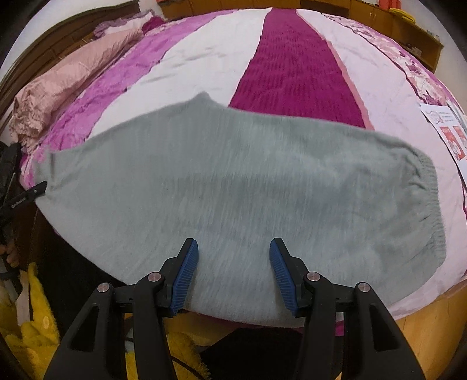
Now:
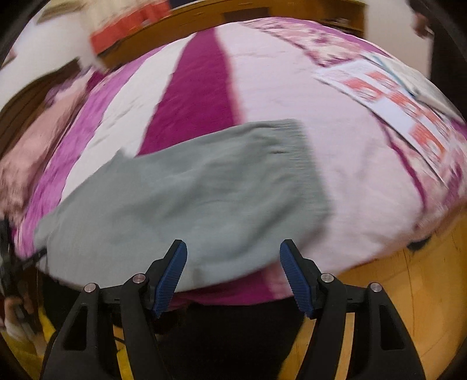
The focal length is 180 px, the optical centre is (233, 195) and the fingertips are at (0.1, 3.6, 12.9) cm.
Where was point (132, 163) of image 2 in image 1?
[226, 114]
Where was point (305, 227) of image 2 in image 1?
[430, 272]
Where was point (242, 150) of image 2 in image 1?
[393, 168]
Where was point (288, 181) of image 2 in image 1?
[423, 220]
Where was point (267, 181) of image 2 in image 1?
[409, 213]
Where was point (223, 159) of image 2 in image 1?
[373, 167]
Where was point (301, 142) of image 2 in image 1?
[435, 184]
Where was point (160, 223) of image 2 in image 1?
[275, 213]
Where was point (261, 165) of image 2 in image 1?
[405, 193]
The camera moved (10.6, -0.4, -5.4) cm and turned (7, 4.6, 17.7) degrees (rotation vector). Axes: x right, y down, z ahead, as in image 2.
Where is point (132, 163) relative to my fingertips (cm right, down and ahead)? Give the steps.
Match in image 1: (226, 114)
Lens distortion: too large to triangulate
Depth by eye ≈ 23.0 cm
Right of the camera ≈ -14.7 cm
Down from the camera ≈ -4.8 cm
Offset = (right, down, depth) - fingertips = (-14.7, -4.8, 23.0) - (0.1, 3.6, 12.9) = (-14.8, -8.4, 10.1) cm
Between the fingers? no
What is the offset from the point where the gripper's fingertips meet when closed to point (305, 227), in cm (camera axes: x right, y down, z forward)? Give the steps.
Match in image 1: (430, 272)
Lens distortion: too large to triangulate
Depth by eye ≈ 14.0 cm
Right of the camera ≈ 6.0 cm
Down from the camera ≈ 2.6 cm
Offset = (right, down, depth) - fingertips = (6.0, 2.6, 14.0) - (0.1, 3.6, 12.9) = (5.9, -1.0, 1.1) cm
Between the fingers? no
